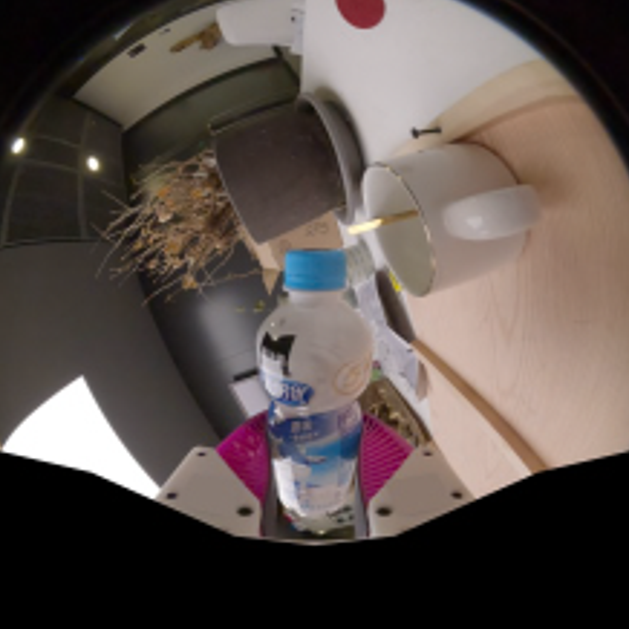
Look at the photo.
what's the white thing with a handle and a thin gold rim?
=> it's a mug.
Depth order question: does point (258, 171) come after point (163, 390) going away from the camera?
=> no
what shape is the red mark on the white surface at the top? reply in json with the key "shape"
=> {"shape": "round"}
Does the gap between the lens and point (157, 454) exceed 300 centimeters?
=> no
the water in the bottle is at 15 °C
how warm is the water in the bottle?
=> the water in the bottle is at 15 °C.
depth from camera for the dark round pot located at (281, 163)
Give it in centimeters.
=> 31.4 centimeters
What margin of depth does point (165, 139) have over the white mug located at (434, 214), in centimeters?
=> 212.3 centimeters
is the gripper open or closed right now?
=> partly open, around something
